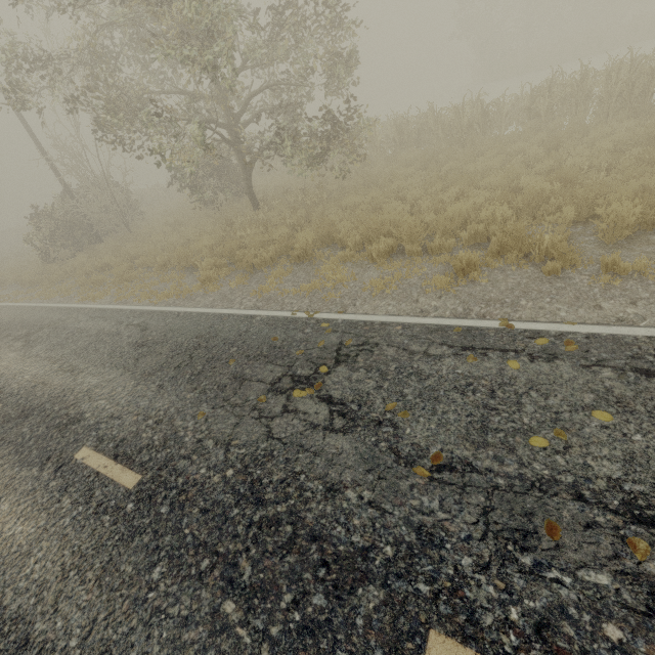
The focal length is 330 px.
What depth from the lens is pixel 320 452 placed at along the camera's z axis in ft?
11.7

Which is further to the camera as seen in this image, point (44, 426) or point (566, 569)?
point (44, 426)

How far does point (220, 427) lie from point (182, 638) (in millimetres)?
2097

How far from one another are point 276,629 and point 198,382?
3.61 metres

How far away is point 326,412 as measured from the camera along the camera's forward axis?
402 cm

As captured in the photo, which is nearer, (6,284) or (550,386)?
(550,386)

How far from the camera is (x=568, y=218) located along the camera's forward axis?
19.2 feet

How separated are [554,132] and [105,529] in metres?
16.0

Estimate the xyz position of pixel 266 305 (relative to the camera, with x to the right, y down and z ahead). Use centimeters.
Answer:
(-136, -49, 730)

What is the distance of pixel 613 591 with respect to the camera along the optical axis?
2121 mm

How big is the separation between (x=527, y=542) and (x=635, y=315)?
3434 millimetres

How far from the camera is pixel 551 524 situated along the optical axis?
2482 millimetres

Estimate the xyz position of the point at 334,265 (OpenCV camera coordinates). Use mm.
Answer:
(160, -1490, 7883)

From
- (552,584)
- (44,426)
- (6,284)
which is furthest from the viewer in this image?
(6,284)

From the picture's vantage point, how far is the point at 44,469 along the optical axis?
15.3 feet

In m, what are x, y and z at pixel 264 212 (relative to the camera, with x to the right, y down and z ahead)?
(-2.45, -4.48, 12.74)

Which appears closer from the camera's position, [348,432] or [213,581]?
[213,581]

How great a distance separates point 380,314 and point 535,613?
4.06 metres

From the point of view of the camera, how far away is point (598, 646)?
1.96 metres

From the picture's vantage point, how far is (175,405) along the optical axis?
16.3ft

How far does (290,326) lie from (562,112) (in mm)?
13059

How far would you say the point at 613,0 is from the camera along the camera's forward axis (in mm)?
29547

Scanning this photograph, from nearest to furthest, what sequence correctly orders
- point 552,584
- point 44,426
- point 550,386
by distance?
point 552,584
point 550,386
point 44,426
